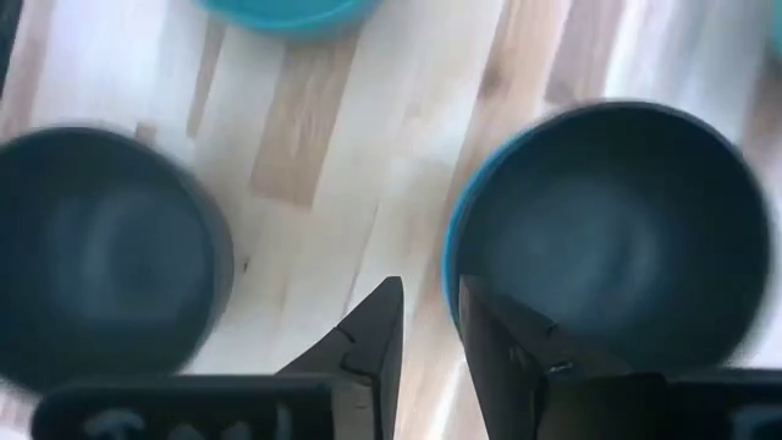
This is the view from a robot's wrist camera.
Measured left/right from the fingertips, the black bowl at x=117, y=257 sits 19.1 cm left.
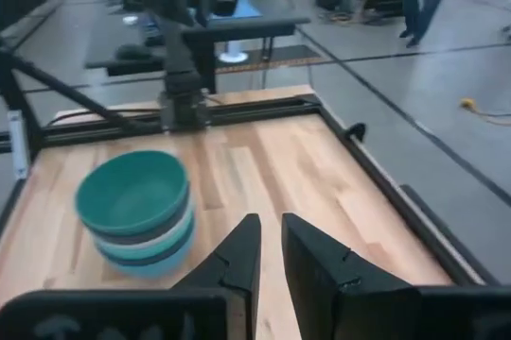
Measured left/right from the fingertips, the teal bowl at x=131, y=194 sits 17.7 cm left.
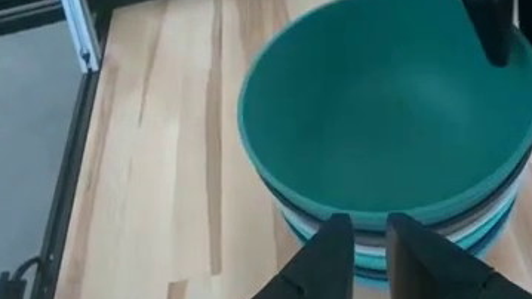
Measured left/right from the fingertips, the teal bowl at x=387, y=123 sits 2.8 cm right.
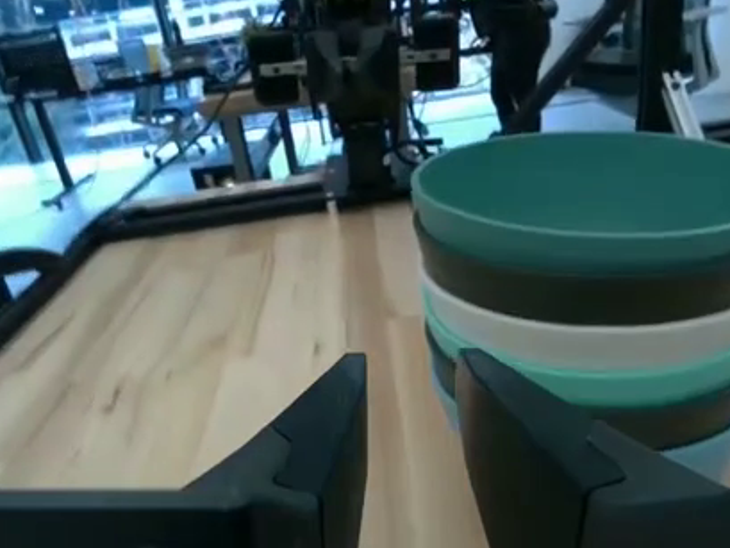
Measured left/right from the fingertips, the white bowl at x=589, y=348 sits 7.0 cm right.
